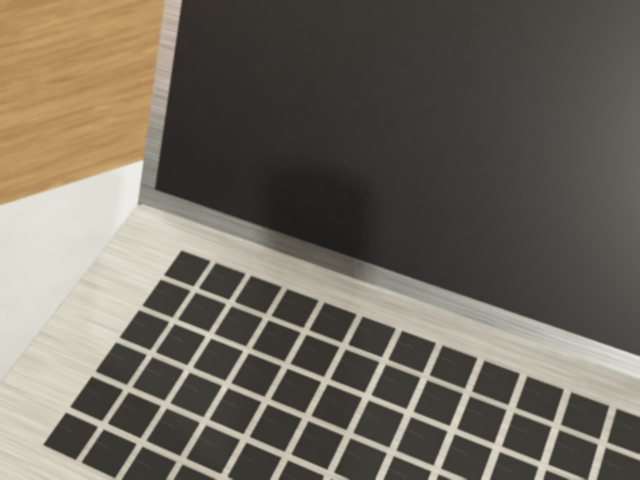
Q: Between the spot at [140, 89] and the spot at [595, 203], which is nearer the lens?
A: The spot at [595, 203]
Q: Measure the straight-line distance from the spot at [563, 418] to the spot at [595, 203].
A: 89 mm
Q: Checking: how far is the spot at [563, 418] from my camera right now?
A: 359 mm
Q: Could you figure out which of the spot at [626, 6] and the spot at [6, 230] is farther away?
A: The spot at [6, 230]
Q: How far does the spot at [366, 356] lie from the point of view of this shot?
A: 382 mm
Q: How far is it from the spot at [366, 356] over to the spot at [6, 230]?
A: 202 mm
